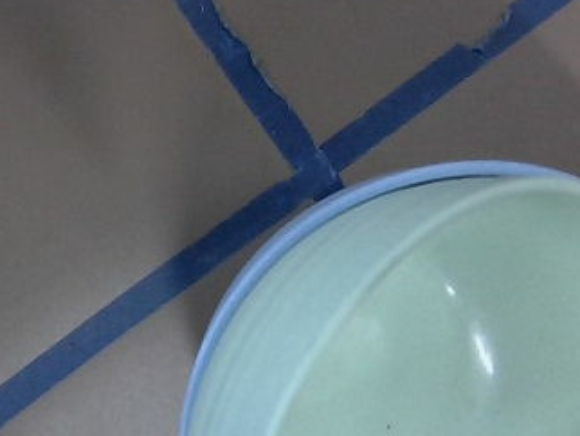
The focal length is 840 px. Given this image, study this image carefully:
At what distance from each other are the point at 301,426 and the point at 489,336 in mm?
57

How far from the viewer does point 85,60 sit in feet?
0.72

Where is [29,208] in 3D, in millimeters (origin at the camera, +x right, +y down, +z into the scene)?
(-72, -3, 226)

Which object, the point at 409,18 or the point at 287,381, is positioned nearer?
the point at 287,381

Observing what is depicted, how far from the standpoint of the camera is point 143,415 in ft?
0.81

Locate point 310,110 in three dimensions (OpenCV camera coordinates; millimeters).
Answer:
(6, -30, 235)

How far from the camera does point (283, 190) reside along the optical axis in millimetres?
239

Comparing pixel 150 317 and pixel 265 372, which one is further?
pixel 150 317

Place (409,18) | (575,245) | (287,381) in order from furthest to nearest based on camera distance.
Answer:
(409,18) → (575,245) → (287,381)

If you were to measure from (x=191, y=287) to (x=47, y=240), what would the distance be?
43mm

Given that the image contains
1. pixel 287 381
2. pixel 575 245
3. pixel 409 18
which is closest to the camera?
pixel 287 381

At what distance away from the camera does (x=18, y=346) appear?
23.4cm

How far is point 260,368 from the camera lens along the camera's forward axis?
176 millimetres

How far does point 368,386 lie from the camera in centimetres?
23.7

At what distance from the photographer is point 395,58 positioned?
23.7 cm

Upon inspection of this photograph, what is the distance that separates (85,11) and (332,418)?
130 mm

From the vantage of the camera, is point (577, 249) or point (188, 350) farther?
point (188, 350)

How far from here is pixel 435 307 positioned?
0.770 feet

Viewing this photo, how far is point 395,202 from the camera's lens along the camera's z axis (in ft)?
0.60

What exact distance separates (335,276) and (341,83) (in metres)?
0.08

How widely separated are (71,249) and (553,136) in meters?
0.14

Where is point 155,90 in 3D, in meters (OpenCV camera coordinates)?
(-0.037, -0.035, 0.226)

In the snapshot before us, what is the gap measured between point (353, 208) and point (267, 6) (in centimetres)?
7.1
